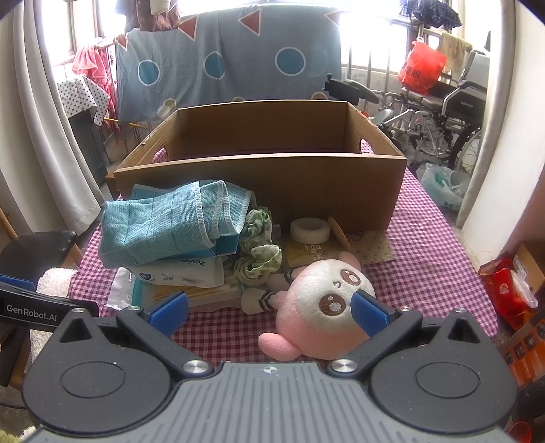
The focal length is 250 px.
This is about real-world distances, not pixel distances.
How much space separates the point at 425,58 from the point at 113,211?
1.581 meters

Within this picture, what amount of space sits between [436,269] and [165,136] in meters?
0.510

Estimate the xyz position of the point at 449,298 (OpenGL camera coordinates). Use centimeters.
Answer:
(22.7, -8.4, -25.7)

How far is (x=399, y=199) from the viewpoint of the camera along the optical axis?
16.32 inches

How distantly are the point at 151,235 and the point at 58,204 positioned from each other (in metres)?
1.141

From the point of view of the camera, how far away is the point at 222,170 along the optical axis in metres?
0.282

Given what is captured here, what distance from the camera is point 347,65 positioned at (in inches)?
59.32

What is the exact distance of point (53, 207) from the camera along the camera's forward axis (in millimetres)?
910

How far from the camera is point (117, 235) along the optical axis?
8.59 inches

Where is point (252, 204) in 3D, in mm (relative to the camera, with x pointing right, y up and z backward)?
(-21, 31, -283)

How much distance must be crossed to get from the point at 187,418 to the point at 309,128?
556mm

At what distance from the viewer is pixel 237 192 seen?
267 millimetres

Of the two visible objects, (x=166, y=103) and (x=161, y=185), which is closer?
(x=161, y=185)

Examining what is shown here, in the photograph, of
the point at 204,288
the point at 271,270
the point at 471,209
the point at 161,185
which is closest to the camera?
the point at 271,270

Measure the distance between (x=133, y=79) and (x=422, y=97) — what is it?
2.029 m

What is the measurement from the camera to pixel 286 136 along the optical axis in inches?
20.87

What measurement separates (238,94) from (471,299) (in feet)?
6.162

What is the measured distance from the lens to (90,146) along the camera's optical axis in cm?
124.4

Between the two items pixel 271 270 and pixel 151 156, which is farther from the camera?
pixel 151 156

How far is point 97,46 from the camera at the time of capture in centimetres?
130.7

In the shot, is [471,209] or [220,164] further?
[471,209]

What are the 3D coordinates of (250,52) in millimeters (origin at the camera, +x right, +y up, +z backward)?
(-145, 1258, -1462)

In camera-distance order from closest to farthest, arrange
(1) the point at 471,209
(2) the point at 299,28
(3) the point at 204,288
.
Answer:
(3) the point at 204,288
(1) the point at 471,209
(2) the point at 299,28
